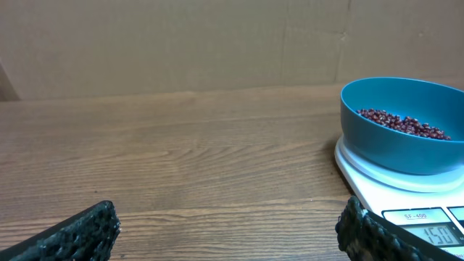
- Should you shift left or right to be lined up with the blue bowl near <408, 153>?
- Right, no doubt.
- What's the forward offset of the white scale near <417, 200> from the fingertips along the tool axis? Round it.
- About 13 cm.
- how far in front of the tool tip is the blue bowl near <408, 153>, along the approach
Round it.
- Looks like 14 cm.
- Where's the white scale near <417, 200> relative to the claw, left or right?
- Right, as far as I can tell.
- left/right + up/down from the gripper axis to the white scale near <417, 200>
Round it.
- It's 21 cm to the right and 11 cm down.
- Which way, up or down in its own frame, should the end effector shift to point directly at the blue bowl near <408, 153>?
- For pointing at the blue bowl near <408, 153>, the required vertical shift in the gripper's frame is down.
